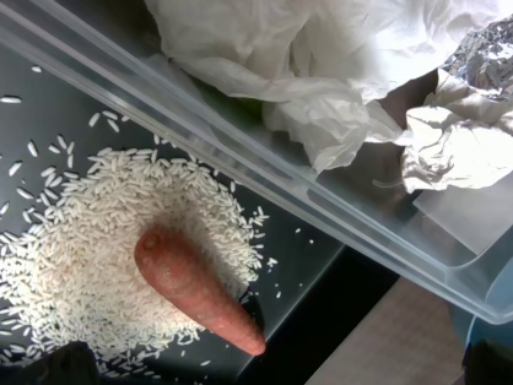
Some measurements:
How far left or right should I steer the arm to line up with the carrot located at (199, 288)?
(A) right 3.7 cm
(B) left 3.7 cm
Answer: B
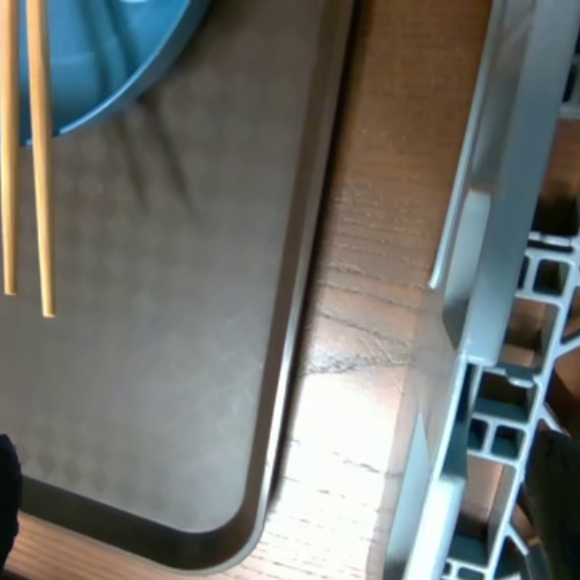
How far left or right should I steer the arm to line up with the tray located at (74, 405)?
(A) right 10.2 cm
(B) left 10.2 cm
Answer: B
